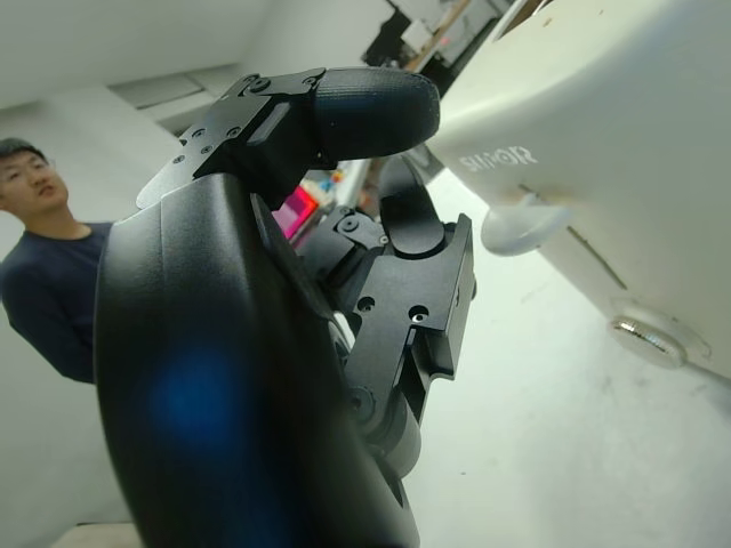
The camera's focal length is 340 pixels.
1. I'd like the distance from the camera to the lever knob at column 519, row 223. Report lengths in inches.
The depth is 4.7 inches.
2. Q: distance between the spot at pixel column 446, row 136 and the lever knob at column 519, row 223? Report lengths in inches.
approx 1.7 inches
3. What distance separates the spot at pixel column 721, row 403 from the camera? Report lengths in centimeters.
14.8 centimeters, roughly.
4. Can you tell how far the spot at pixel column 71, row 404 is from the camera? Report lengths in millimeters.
That's 1590 millimeters.
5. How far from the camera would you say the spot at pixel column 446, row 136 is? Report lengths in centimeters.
Somewhere near 13.0 centimeters.
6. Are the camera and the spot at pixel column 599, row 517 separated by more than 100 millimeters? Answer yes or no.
Yes
